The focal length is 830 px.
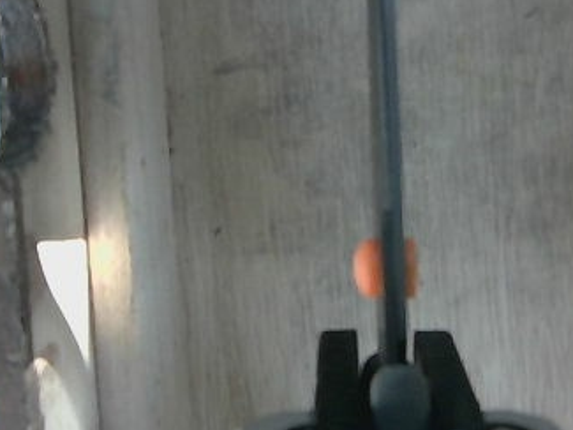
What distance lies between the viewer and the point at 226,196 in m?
0.21

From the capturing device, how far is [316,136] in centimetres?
21.0

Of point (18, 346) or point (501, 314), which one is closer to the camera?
point (18, 346)

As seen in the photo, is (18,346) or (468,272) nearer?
(18,346)

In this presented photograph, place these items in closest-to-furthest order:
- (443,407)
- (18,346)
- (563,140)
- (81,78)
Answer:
(443,407) < (18,346) < (81,78) < (563,140)

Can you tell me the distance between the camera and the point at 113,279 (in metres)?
0.18

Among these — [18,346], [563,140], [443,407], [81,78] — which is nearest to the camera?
[443,407]

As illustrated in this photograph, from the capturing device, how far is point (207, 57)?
21.1 cm

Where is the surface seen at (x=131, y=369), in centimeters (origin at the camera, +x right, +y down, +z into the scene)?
(-3.4, 3.3, 18.3)

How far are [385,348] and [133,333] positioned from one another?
0.07 m

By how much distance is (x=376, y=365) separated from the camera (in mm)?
135

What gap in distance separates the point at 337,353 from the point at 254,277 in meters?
0.08

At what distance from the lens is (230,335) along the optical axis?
21.8 centimetres

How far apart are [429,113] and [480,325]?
0.06 metres

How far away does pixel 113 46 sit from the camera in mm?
179

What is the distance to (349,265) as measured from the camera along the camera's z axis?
0.21 metres

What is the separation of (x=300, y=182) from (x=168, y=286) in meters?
0.04

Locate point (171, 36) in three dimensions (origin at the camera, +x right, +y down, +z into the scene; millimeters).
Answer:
(-29, -46, 211)

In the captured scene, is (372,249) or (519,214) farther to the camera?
(519,214)

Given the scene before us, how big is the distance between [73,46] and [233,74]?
0.05m

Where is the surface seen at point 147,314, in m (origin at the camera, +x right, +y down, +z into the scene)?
(-0.031, 0.022, 0.188)

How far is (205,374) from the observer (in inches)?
8.62

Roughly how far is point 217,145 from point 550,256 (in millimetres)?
89
